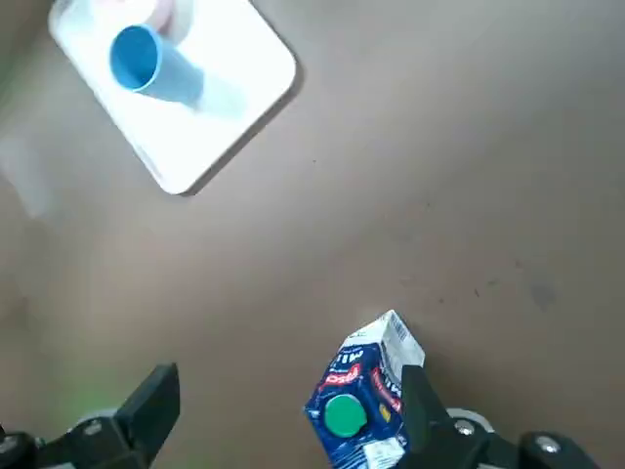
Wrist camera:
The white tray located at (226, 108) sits 522 mm from the camera.
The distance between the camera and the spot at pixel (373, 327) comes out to 446 mm.
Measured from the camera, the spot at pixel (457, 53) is 436 mm away.
